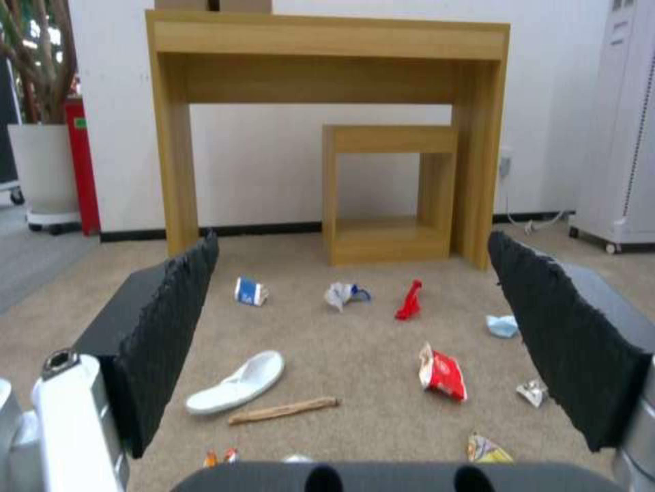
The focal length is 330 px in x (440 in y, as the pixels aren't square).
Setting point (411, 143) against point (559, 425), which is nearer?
point (559, 425)

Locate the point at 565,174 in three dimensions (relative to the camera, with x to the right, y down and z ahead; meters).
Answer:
(1.565, -0.346, 2.118)

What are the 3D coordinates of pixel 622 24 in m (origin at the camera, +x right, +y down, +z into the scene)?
(1.417, -0.793, 1.551)

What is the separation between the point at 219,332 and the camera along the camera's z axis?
1.046 metres

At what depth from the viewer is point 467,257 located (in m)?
1.549

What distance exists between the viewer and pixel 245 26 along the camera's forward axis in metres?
1.162

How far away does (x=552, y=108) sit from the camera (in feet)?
6.624

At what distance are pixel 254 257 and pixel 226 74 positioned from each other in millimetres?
652

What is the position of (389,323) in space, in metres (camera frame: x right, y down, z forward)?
(0.205, 0.197, 1.092)

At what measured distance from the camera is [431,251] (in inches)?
61.80

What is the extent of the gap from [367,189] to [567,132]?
1.335m

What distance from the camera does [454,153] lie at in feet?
4.873

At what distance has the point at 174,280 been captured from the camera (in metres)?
0.076

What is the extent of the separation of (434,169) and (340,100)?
1.789ft

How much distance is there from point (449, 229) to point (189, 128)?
50.16 inches

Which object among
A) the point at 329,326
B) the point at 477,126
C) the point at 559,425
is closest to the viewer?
the point at 559,425

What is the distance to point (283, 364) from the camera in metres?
0.872

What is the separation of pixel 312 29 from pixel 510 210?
1.604 meters

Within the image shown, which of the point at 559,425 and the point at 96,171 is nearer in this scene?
the point at 559,425

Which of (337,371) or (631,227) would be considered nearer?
(337,371)

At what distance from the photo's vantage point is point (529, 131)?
203.2cm

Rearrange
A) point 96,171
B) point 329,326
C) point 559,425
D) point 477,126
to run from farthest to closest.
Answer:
point 96,171 → point 477,126 → point 329,326 → point 559,425

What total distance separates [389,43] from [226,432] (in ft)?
3.712
